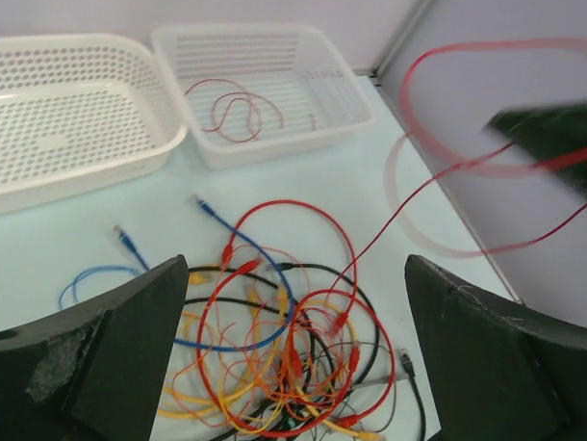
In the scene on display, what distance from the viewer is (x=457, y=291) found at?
0.104m

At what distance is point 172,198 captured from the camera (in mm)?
582

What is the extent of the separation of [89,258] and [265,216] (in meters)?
0.263

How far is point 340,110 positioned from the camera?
745 millimetres

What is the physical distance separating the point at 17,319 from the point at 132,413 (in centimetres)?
44.4

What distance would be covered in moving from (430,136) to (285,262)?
529 mm

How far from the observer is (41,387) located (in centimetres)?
6.7

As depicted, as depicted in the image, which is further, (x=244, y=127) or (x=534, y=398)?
(x=244, y=127)

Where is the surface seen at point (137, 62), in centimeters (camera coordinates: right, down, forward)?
(-25.3, -25.6, 60.8)

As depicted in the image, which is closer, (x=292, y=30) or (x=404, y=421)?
(x=404, y=421)

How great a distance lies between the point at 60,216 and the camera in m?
0.512

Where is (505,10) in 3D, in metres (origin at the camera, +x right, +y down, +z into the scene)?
(0.396, -0.393, 0.689)

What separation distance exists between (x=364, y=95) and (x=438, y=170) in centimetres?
29.8

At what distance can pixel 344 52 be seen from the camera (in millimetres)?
870

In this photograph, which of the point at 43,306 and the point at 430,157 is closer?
the point at 43,306

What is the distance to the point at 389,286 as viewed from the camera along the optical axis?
2.112ft

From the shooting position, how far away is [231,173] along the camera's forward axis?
641 millimetres

